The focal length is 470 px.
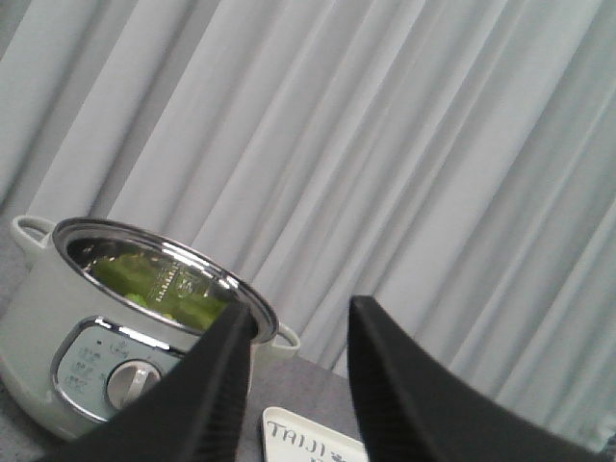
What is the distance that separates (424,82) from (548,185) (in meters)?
0.296

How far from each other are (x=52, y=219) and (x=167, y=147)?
0.716 ft

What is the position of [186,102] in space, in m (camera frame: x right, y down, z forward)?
(-0.179, -0.176, 0.776)

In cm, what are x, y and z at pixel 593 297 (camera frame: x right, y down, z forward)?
(57.1, 16.7, 92.8)

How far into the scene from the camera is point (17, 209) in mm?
781

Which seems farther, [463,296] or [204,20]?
[463,296]

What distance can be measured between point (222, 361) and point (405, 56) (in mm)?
816

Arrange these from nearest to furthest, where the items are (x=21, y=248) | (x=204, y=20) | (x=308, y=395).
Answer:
(x=21, y=248) → (x=308, y=395) → (x=204, y=20)

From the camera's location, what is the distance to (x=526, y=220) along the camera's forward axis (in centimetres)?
88.0

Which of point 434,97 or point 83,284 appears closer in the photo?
point 83,284

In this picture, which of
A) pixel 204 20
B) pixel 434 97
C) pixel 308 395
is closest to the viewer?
pixel 308 395

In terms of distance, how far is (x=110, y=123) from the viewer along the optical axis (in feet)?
2.536

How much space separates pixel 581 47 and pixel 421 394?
0.978 meters

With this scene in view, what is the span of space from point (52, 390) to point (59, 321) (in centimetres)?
5.1

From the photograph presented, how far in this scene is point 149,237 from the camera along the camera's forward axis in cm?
56.7

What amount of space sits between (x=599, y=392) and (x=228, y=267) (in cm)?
78.3

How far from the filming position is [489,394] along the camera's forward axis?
927 mm

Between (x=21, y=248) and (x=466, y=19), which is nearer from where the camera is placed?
(x=21, y=248)

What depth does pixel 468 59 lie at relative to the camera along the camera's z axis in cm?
82.4

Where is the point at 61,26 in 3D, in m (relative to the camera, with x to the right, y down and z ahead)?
(-0.367, -0.288, 0.750)

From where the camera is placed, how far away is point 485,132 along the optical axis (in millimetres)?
848

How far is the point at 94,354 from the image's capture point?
1.179ft

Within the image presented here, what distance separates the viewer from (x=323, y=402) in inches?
28.43
